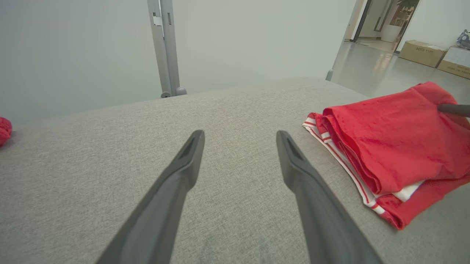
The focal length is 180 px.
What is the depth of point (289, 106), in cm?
37.4
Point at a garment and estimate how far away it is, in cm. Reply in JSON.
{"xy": [397, 142], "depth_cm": 23.7}
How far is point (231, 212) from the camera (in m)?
0.178
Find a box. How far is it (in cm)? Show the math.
Pixel: (420, 52)
Edges: (420, 63), (425, 43)
Apparent size = sqrt((425 - 420)^2 + (63 - 43)^2) = 21 px
Actual size ≈ 27.6 cm
Depth = focal length * actual size / apparent size = 180 * 27.6 / 21 = 236.6 cm
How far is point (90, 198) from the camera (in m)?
0.176
